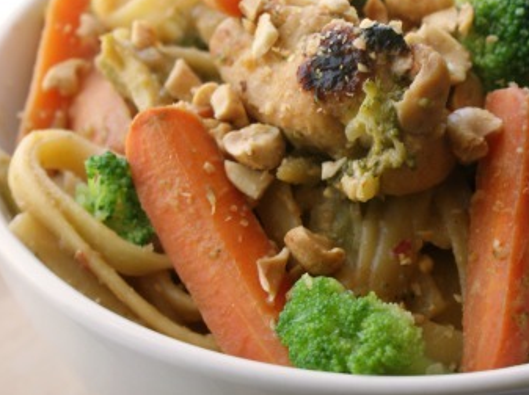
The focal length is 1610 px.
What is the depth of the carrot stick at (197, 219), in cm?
29.9
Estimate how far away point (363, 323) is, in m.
0.27
